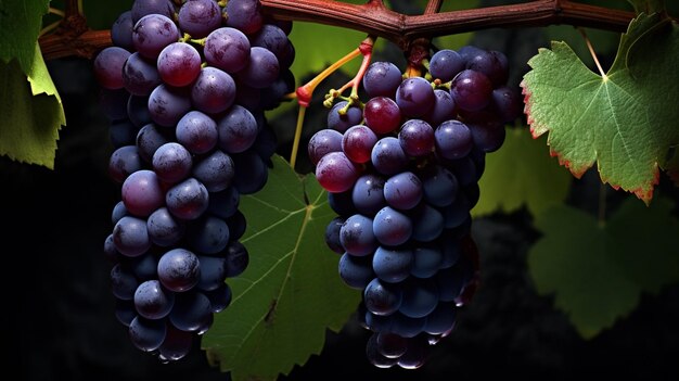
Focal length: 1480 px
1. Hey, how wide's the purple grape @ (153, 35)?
1.8 cm.
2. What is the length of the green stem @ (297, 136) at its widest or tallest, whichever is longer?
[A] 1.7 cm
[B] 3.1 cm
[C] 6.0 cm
B
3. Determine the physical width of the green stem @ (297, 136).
0.3 cm.
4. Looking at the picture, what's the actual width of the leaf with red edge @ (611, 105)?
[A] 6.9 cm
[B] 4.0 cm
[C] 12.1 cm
A
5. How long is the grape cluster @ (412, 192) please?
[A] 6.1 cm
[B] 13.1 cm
B
